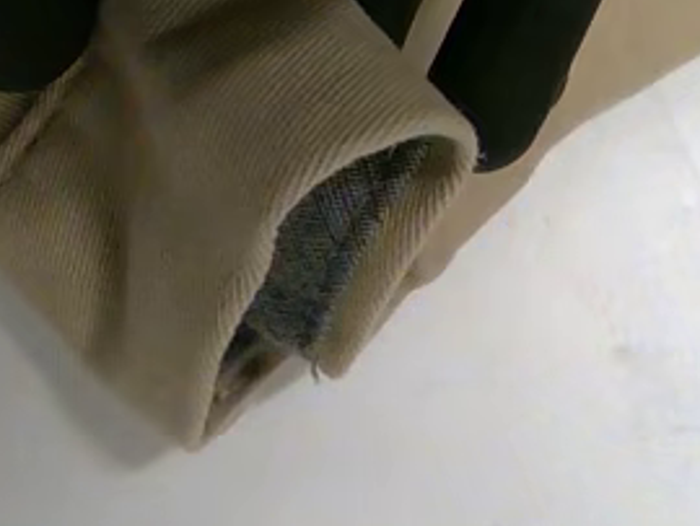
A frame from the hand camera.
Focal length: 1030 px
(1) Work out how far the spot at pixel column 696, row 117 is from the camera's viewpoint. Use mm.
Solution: Somewhere near 238 millimetres.
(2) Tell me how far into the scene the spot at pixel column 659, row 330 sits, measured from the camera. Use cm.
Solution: It's about 21.0 centimetres away.
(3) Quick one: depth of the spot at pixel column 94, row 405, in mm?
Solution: That's 130 millimetres.
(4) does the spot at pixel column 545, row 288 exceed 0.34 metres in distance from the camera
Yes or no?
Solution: No.
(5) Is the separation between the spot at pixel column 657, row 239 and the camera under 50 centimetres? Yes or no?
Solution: Yes.
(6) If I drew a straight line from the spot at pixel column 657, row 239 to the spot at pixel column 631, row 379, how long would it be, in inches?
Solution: Estimated: 1.3 inches.
